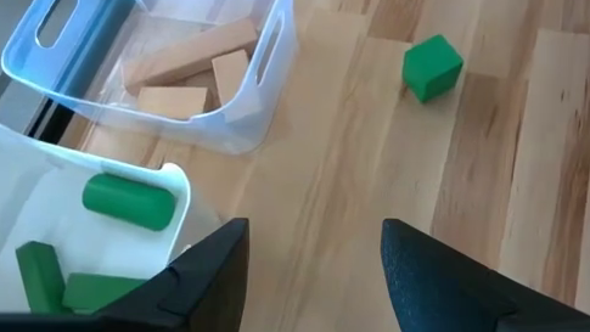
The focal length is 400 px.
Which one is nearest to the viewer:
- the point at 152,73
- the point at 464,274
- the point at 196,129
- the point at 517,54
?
the point at 464,274

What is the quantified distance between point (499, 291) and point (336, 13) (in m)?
0.32

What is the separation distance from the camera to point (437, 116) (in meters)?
0.29

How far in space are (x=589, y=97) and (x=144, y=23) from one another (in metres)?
0.38

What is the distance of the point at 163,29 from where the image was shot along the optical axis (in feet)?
1.23

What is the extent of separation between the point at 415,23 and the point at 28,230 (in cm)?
36.1

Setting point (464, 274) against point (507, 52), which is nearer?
point (464, 274)

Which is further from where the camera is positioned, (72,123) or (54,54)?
(72,123)

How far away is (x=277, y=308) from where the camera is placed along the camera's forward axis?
0.860 ft

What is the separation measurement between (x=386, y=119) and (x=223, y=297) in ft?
0.81

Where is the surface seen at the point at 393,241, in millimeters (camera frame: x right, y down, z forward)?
(24, 19, 97)

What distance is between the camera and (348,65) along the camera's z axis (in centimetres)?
32.5

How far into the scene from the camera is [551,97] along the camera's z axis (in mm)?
284

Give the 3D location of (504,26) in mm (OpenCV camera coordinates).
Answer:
(165, -110, 313)

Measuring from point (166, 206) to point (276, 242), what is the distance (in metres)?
0.09

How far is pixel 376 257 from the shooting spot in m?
0.26

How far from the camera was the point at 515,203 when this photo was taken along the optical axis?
262mm

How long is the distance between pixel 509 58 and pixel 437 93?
6.3 centimetres

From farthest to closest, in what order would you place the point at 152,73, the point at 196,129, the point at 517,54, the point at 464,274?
the point at 152,73 > the point at 517,54 > the point at 196,129 > the point at 464,274

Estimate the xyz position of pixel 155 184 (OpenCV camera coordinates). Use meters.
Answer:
(-0.100, 0.013, 0.279)

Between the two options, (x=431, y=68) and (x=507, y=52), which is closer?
(x=431, y=68)

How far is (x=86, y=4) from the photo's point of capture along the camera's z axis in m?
0.34

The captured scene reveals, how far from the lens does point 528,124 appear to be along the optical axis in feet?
0.92
